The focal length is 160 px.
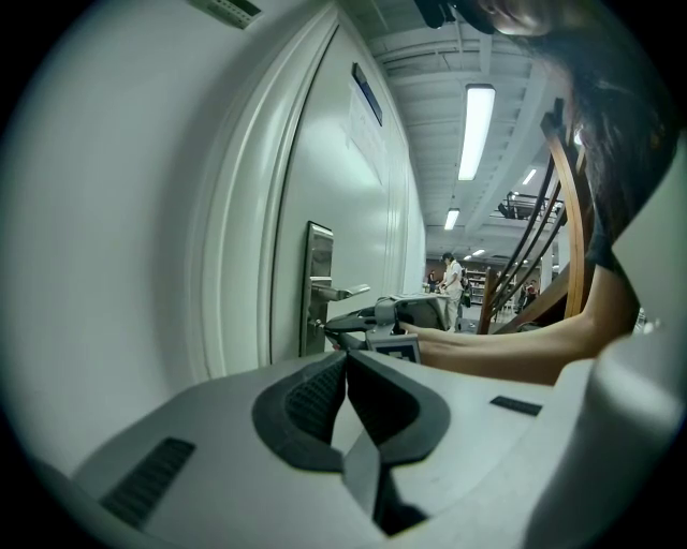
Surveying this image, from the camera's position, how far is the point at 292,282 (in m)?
0.26

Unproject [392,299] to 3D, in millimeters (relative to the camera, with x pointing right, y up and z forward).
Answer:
(73, -40, 241)

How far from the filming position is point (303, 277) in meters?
0.28

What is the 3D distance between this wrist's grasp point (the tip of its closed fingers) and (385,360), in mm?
27

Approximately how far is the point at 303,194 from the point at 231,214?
0.14 metres

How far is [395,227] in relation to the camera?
827 millimetres

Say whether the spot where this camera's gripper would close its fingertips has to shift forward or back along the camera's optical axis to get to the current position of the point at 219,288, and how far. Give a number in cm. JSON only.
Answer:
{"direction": "forward", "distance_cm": 3.6}

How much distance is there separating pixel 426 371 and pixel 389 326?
0.13 meters

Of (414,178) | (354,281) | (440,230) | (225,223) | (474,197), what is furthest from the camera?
(440,230)

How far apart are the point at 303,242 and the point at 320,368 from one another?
0.23 metres

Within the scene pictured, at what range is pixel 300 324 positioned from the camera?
0.928ft

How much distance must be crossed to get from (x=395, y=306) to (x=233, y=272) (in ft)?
0.69

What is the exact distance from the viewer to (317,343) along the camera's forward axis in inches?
12.46

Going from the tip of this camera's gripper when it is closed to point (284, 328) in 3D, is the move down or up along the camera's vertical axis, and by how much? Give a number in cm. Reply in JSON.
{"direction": "down", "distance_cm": 3.8}

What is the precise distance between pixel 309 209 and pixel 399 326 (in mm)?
248

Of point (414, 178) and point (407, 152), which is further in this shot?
point (414, 178)

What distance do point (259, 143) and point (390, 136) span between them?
2.725 ft

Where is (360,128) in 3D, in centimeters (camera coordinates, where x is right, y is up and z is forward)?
(4.8, 46.3, 40.9)

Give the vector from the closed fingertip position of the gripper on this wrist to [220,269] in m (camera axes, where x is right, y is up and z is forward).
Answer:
(-0.138, 0.058, 0.035)

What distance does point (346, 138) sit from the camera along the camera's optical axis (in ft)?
1.16

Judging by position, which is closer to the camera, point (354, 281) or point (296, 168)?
point (296, 168)

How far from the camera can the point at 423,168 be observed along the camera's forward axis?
1.85 m

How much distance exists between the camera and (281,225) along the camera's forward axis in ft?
0.76

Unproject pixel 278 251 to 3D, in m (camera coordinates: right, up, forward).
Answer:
(-0.100, 0.034, 0.232)

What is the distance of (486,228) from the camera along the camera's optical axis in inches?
112.39

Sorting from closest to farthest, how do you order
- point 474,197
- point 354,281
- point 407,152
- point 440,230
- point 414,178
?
point 354,281
point 407,152
point 414,178
point 474,197
point 440,230

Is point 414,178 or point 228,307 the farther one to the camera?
point 414,178
